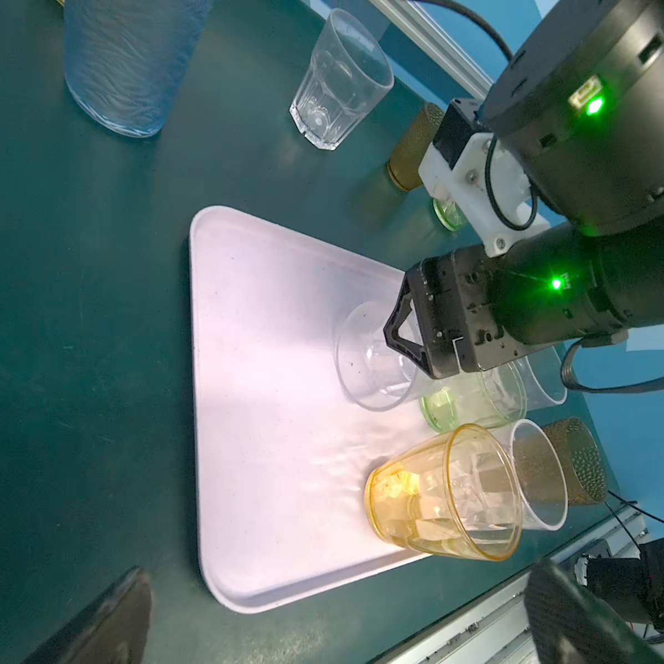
- To slide the tall blue tumbler at (130, 40) to the nearest side edge of the photo, which way should it move, right or left?
- Left.
- If the gripper shifted slightly right, as seen from its camera, would its distance to the tall blue tumbler at (130, 40) become larger or smaller?
- Larger.
